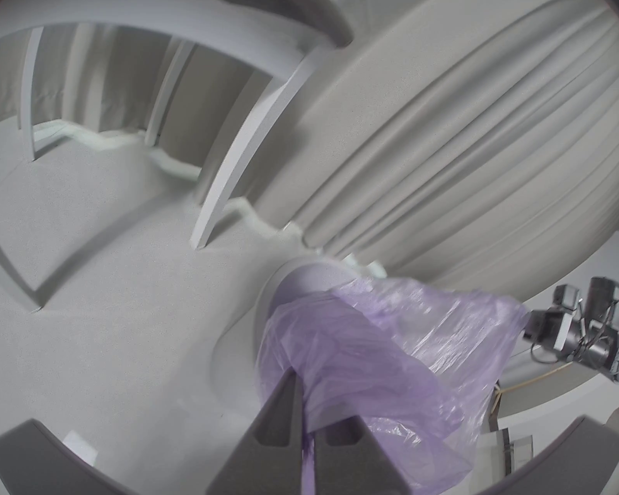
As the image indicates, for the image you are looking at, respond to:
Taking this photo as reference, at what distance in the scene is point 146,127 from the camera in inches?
17.02

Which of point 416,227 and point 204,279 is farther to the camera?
point 416,227

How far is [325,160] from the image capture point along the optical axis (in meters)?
0.423

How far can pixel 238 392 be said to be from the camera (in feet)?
0.922

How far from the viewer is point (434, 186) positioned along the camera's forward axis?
443mm

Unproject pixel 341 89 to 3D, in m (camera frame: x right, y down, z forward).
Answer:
(0.066, -0.318, 0.343)

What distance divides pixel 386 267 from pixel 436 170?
0.470 metres

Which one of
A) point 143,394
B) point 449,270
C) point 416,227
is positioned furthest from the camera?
point 449,270

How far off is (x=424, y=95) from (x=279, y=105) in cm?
34.9

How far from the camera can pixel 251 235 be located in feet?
1.726

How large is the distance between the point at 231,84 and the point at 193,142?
0.553 feet

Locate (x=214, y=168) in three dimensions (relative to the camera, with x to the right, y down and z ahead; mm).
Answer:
(-198, -169, 382)

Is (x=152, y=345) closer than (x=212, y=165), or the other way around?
(x=152, y=345)

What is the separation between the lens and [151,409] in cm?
18.1

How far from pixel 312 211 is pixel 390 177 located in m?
0.229

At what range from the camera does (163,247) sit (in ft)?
1.119

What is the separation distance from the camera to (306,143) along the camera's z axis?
416 mm

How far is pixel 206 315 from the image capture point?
1.068 feet

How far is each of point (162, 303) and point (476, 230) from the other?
918 millimetres

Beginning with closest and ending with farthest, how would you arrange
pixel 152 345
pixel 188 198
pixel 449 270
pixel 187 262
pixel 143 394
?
pixel 143 394
pixel 152 345
pixel 187 262
pixel 188 198
pixel 449 270

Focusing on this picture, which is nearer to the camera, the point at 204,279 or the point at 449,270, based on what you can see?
the point at 204,279

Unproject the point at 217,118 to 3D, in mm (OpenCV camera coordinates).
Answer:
(-210, -302, 395)

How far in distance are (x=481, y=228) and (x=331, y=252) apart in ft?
1.818
